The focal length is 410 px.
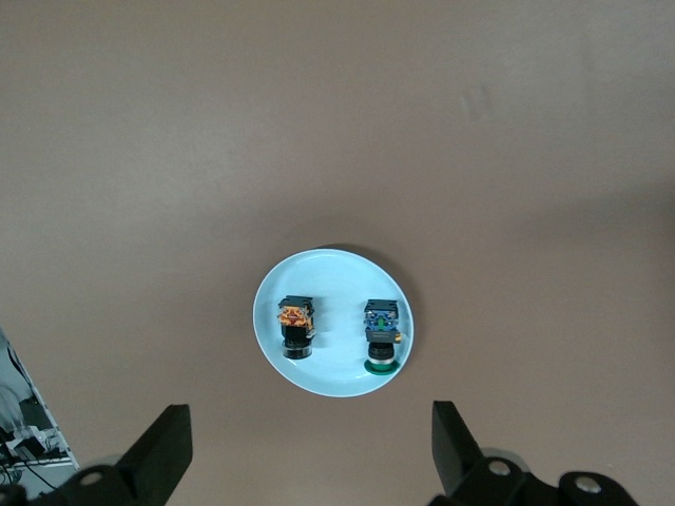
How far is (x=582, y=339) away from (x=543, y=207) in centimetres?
15.1

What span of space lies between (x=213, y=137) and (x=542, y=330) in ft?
1.345

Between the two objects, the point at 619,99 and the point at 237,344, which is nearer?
the point at 619,99

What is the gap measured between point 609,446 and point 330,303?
0.353 m

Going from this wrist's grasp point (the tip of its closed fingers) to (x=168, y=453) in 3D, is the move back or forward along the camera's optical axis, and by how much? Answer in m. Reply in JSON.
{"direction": "back", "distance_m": 0.034}

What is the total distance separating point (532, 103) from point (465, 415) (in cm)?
34.7

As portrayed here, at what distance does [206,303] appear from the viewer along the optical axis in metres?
0.507

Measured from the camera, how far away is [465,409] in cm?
47.8

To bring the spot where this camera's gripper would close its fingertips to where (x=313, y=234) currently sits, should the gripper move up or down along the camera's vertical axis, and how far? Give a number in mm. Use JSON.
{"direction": "up", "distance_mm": 88}

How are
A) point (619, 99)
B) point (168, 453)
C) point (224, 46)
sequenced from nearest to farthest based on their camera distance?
point (168, 453), point (619, 99), point (224, 46)

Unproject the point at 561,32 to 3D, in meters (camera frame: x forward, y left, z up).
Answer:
(0.354, -0.193, 0.197)

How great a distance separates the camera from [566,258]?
408mm

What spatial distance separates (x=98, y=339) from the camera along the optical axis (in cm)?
55.7

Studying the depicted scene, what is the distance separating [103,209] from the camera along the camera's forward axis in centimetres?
49.6

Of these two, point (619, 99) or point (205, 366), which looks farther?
point (205, 366)

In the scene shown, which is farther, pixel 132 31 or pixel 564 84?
pixel 132 31

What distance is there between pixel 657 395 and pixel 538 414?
12.0 centimetres

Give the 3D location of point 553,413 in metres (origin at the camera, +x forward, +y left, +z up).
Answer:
(0.458, -0.240, -0.177)

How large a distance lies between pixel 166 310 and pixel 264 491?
29.6 cm

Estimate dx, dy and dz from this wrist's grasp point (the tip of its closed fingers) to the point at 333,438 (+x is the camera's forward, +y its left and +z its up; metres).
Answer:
(0.364, -0.001, -0.172)

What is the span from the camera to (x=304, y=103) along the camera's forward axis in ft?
1.357

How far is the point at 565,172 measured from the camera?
1.262ft

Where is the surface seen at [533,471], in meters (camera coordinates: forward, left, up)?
(0.484, -0.230, -0.256)

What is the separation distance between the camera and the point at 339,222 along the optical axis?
1.453 feet

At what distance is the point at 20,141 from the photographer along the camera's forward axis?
49.2 cm

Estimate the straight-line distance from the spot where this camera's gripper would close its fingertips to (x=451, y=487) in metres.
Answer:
0.062

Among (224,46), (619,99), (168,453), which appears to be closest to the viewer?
(168,453)
